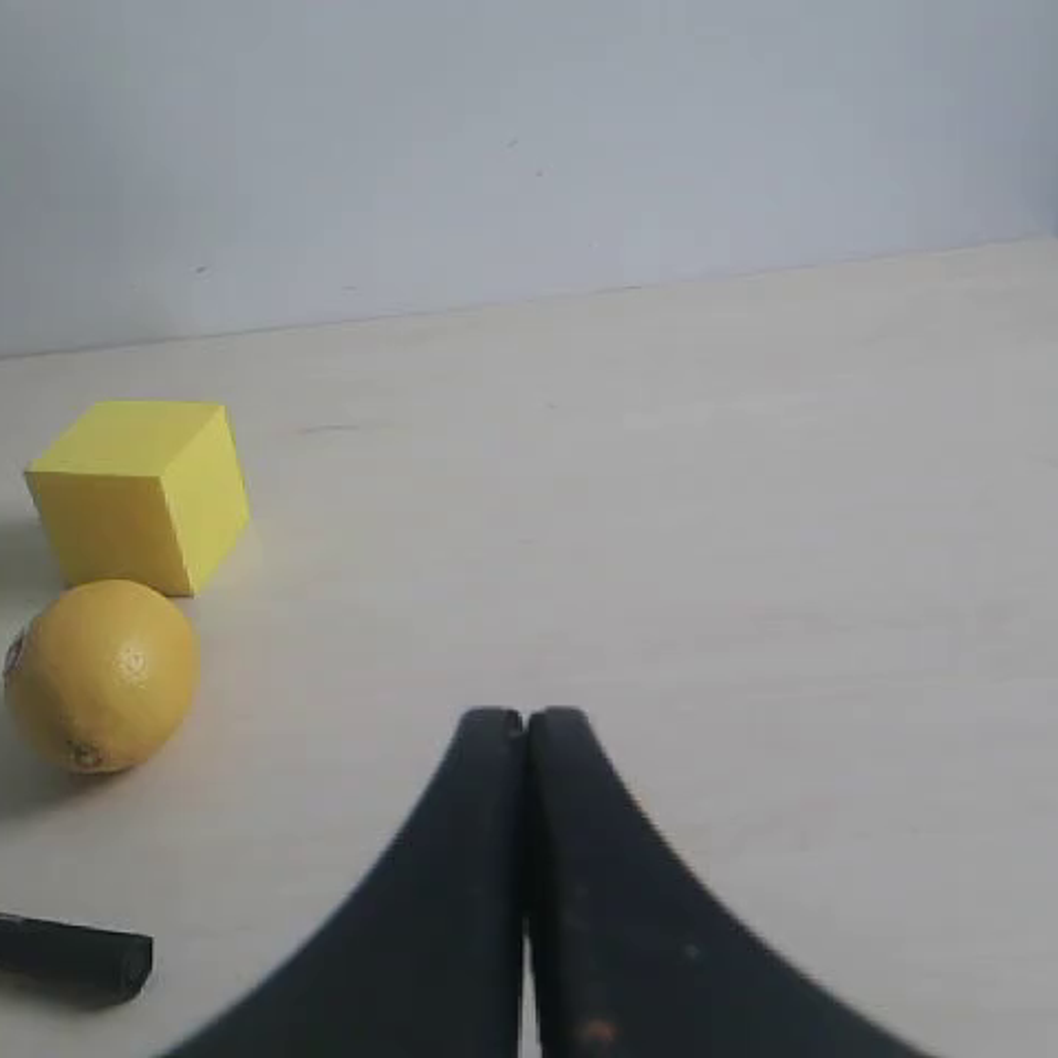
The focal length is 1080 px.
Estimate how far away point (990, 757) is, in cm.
34.7
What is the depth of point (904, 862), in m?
0.316
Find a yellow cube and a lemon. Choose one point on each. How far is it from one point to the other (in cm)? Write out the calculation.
Yellow cube: pixel (139, 492), depth ≈ 42.4 cm
Lemon: pixel (102, 673), depth ≈ 33.7 cm
Difference in the image plane ≈ 5.8 cm
Depth difference = 42.4 − 33.7 = 8.7 cm
Straight-line distance = √(difference in the image plane² + depth difference²) = √(5.8² + 8.7²) = 10.5 cm
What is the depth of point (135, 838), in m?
0.342
